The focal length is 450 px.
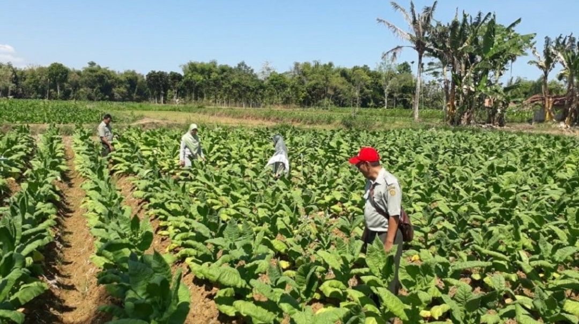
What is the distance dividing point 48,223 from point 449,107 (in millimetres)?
27979

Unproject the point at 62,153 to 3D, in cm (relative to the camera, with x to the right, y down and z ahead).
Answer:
(-606, -22, 1200)

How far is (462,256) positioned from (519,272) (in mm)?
1179

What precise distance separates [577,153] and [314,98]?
54.0 meters

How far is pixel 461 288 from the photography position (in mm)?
3711

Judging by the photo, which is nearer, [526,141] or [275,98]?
[526,141]

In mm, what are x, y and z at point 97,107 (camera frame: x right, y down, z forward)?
(-18614, -5296, 43438)

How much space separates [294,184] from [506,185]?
4.27 m

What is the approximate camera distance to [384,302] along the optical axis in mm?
3680

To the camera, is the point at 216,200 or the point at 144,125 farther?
the point at 144,125

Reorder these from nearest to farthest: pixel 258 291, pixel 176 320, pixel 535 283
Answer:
pixel 176 320 → pixel 258 291 → pixel 535 283

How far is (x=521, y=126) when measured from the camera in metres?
33.1

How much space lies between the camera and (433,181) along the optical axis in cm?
892

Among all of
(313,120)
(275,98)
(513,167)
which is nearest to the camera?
(513,167)

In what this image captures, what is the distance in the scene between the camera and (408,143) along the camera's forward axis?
15008mm

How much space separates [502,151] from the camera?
14102 mm

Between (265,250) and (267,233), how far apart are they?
105cm

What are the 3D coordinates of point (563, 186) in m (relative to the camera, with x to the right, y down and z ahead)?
(5.26, 0.47, 8.61)

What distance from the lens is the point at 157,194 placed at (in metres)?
7.27

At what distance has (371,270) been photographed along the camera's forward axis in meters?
4.27

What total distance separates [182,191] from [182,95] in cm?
7185

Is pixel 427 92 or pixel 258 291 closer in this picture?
pixel 258 291

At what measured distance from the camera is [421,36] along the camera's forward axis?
101 feet
